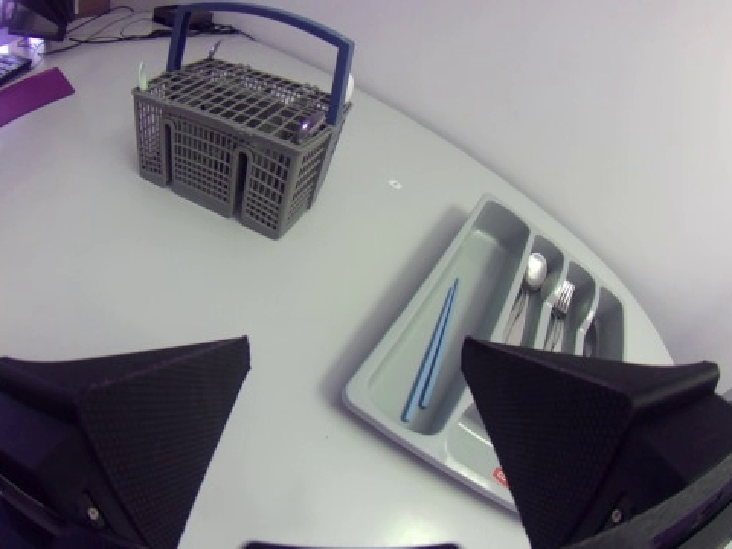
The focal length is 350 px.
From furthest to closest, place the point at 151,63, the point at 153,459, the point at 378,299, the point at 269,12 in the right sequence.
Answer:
the point at 151,63
the point at 378,299
the point at 269,12
the point at 153,459

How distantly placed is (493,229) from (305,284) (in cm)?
29.3

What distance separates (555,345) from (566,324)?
0.053 meters

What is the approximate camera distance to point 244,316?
296mm

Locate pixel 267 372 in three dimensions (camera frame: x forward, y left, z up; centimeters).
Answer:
(27.1, 8.1, -8.2)

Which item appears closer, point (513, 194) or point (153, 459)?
point (153, 459)

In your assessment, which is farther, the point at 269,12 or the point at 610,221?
the point at 610,221

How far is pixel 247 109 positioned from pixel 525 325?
1.293ft

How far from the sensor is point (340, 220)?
41.8cm

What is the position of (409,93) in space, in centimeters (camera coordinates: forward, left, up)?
(68.6, -9.7, 39.6)

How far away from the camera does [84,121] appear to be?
385mm

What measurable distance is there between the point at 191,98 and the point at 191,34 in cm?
77.5

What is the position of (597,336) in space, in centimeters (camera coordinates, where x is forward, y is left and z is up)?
(43.1, -34.5, -9.7)

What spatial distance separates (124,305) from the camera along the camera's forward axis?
0.257 meters

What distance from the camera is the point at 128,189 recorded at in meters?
0.337

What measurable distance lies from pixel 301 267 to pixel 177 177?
17.7 cm

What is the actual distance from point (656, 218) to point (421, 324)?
565 mm

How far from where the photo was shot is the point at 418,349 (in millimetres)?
330

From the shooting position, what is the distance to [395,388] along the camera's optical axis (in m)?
0.297

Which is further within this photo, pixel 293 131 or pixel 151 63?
pixel 151 63

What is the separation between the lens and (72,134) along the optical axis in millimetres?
356

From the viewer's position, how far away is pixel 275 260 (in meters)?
0.348

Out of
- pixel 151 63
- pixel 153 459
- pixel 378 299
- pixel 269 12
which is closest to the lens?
pixel 153 459
